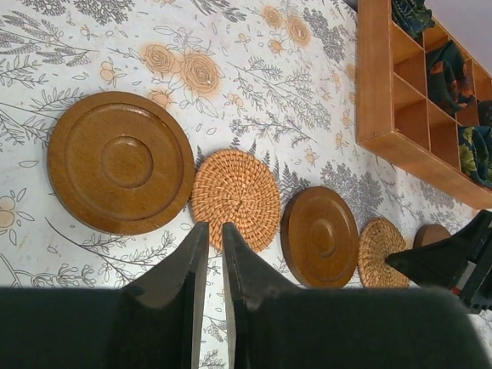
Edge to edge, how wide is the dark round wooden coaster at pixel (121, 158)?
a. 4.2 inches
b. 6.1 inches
a
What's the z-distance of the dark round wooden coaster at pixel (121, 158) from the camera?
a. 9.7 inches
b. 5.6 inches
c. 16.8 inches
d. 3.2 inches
a
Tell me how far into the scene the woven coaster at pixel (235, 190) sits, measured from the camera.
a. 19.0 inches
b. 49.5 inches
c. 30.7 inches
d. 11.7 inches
d
